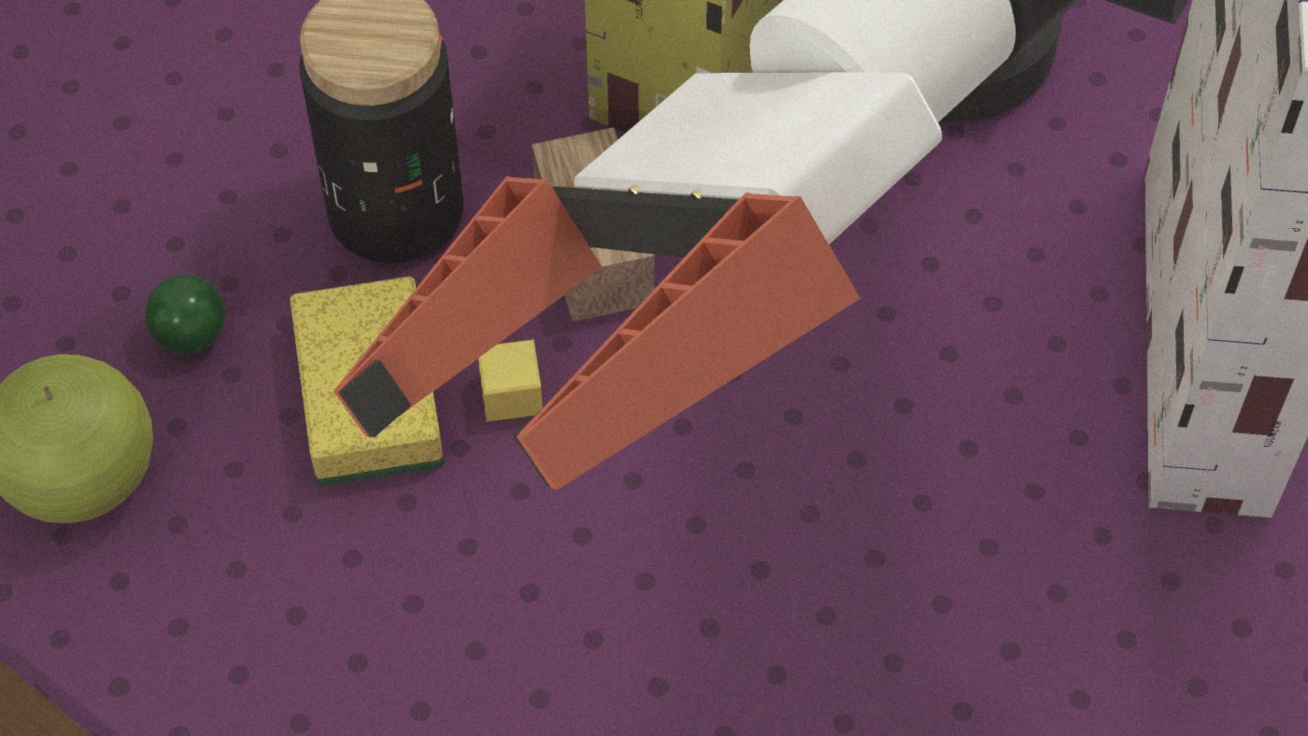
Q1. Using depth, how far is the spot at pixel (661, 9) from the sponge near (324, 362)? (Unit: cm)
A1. 21.9

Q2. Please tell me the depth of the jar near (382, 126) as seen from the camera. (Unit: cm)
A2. 106.4

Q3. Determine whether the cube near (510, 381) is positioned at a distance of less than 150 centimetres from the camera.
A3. Yes

